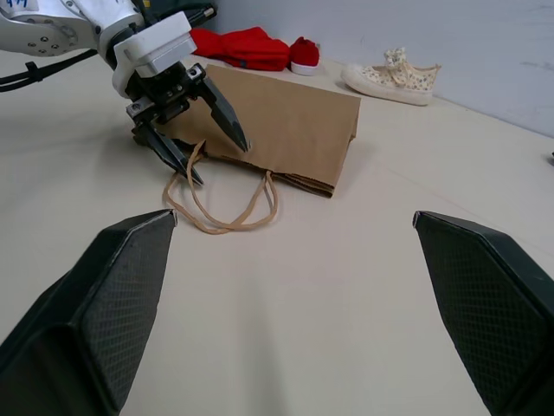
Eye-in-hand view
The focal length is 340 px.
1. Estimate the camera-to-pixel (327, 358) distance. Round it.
Pixel (327, 358) sits about 0.18 m away.
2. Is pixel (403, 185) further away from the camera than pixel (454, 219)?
Yep.
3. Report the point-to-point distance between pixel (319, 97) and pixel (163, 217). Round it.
Around 0.33 m.
